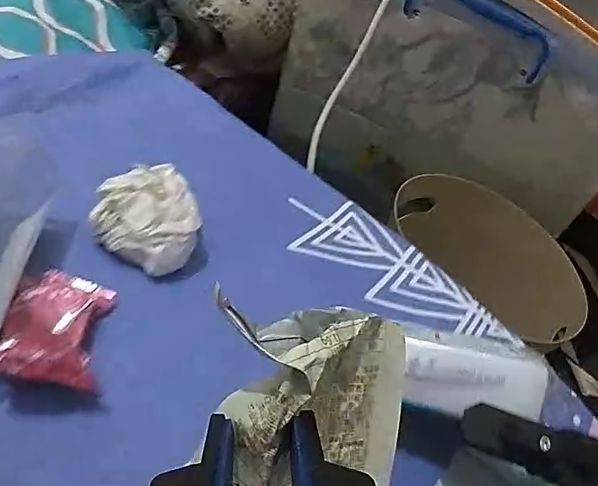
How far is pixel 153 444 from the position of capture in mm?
212

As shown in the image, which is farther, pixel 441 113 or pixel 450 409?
pixel 441 113

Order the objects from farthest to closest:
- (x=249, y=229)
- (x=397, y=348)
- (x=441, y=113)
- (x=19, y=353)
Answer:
(x=441, y=113) > (x=249, y=229) > (x=19, y=353) > (x=397, y=348)

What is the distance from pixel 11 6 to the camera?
0.52m

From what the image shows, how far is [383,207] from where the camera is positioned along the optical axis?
0.64 metres

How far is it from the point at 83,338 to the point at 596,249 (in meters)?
1.00

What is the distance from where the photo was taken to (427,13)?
49.6cm

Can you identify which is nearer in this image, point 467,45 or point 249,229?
point 249,229

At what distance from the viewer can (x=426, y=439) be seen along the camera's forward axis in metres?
0.26

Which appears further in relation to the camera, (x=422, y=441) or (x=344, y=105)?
(x=344, y=105)

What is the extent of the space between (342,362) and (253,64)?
0.59m

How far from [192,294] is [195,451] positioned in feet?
0.32

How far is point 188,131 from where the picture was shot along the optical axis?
42.3 centimetres

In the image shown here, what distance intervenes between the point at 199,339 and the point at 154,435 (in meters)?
0.06

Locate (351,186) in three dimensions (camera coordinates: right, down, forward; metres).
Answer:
(0.067, -0.072, 0.655)

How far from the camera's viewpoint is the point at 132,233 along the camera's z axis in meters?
0.28

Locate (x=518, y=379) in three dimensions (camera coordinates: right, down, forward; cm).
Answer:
(10.0, 5.9, 21.4)

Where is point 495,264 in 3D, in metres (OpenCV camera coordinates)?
(0.216, 0.019, 0.541)

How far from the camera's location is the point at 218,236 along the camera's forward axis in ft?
1.10

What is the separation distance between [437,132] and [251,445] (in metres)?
0.51

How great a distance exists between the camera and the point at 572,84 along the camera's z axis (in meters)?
0.46

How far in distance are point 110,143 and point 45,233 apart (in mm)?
116

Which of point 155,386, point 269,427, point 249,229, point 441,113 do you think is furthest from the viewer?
point 441,113
